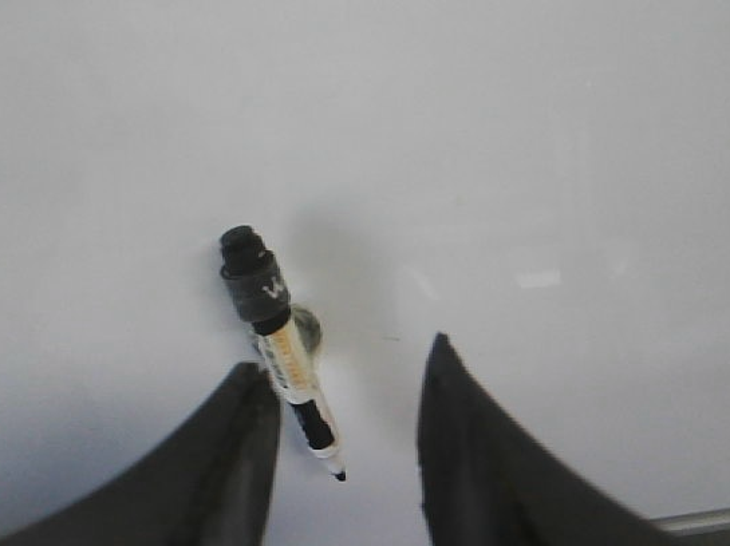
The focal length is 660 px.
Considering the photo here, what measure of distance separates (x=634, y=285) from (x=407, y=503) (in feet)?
0.54

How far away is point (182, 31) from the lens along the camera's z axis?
0.709 ft

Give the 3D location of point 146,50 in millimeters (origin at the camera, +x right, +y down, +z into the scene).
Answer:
(-73, -75, 218)

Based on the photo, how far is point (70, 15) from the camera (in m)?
0.21

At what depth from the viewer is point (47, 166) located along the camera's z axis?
0.23m

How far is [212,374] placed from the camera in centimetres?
29.6

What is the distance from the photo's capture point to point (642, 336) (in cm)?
31.0

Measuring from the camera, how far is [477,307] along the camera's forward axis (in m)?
0.29

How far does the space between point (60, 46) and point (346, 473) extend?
0.23 m

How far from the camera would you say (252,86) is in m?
0.23

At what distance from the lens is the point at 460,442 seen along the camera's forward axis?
9.9 cm

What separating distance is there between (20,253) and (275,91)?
0.12 m

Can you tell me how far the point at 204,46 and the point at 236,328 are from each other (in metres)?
0.12

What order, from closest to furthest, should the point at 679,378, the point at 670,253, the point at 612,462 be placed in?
the point at 670,253
the point at 679,378
the point at 612,462

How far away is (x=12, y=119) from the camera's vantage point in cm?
22.5

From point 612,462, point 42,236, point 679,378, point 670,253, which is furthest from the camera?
point 612,462

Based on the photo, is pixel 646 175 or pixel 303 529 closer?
pixel 646 175

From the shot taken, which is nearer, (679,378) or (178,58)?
(178,58)

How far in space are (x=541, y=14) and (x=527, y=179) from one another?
6.2 cm

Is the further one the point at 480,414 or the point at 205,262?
the point at 205,262

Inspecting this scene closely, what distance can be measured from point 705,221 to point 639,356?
0.07 meters

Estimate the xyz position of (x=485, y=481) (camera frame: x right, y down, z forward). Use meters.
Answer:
(0.016, 0.027, 0.086)

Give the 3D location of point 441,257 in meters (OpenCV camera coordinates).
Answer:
(0.032, -0.006, 0.275)
